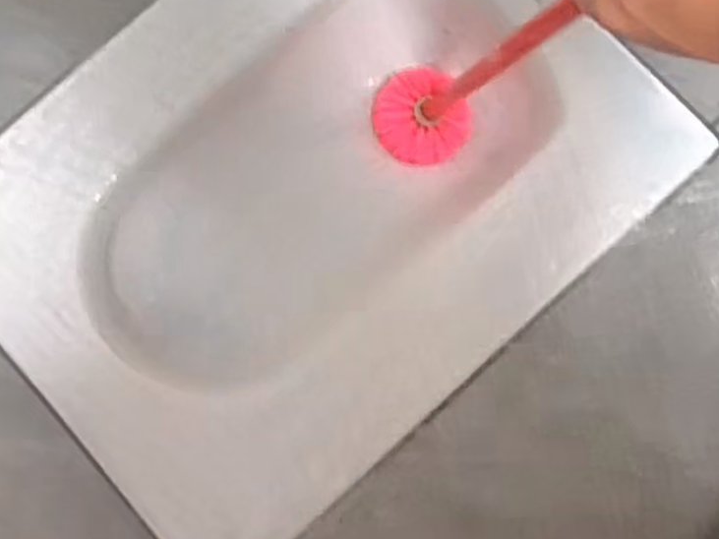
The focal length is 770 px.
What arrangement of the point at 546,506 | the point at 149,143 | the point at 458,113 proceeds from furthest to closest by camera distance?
the point at 458,113
the point at 149,143
the point at 546,506

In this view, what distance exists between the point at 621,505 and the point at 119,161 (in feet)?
1.59

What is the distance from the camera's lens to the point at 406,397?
605 millimetres

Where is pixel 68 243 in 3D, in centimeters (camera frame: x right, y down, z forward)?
(-23.8, -2.2, 63.0)

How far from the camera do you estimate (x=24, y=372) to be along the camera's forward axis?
61.2 centimetres

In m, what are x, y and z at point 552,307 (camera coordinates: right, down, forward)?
(0.153, 0.029, 0.609)

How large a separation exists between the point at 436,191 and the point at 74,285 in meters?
0.35

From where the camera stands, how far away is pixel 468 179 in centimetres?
75.1

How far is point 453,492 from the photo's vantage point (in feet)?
1.95

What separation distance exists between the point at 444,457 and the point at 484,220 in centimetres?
18.9

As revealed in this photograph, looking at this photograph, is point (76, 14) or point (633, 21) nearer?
point (633, 21)

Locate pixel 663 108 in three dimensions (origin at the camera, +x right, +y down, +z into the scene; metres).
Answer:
(0.248, -0.132, 0.619)

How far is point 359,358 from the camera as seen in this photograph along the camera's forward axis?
61.3 centimetres

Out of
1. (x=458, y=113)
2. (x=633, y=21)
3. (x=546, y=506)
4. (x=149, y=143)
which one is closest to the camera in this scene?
(x=633, y=21)

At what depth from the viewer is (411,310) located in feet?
2.01

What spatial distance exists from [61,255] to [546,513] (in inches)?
17.02

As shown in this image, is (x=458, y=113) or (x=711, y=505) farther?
(x=458, y=113)

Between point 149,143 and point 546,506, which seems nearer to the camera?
point 546,506

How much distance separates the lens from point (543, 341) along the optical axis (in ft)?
1.99

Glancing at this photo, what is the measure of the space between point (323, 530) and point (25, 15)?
502mm

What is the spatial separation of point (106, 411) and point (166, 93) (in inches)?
10.43

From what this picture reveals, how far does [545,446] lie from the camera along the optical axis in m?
0.60

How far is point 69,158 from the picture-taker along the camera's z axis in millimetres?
635
